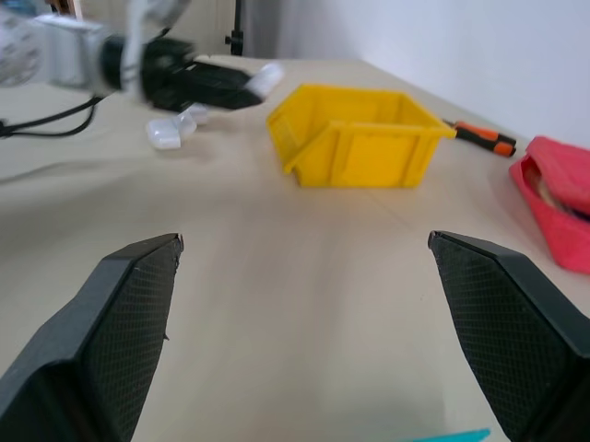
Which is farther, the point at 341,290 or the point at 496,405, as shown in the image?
the point at 341,290

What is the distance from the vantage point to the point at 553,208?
0.365 m

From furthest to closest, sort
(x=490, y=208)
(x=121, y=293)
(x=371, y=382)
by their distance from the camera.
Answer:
(x=490, y=208) → (x=371, y=382) → (x=121, y=293)

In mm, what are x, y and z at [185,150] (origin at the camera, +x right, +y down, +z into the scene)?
(-118, -81, 410)

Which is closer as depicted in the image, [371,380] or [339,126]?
[371,380]

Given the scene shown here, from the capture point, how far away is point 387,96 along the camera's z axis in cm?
45.9

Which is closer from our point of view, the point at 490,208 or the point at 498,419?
the point at 498,419

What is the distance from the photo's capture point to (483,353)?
0.076 meters

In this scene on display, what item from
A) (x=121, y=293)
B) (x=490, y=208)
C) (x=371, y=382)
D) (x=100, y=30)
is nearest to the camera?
(x=121, y=293)

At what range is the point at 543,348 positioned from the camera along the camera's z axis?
6.0 centimetres

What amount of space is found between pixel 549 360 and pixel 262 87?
0.297 meters

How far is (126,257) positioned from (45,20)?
1.040 feet

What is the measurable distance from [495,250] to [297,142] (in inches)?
11.95

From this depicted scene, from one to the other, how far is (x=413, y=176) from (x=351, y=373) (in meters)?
0.255

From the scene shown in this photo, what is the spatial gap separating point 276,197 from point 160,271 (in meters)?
0.280

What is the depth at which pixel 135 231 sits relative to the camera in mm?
293

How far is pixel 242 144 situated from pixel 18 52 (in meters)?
0.227

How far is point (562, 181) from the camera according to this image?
37.1cm

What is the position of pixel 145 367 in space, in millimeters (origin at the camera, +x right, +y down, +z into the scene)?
(-30, 30, 74)

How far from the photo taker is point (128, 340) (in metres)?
0.067

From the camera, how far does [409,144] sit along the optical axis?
0.370m

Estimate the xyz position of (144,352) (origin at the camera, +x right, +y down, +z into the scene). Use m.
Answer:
(-0.030, 0.027, 0.073)

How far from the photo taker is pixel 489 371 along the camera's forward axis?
0.074 metres
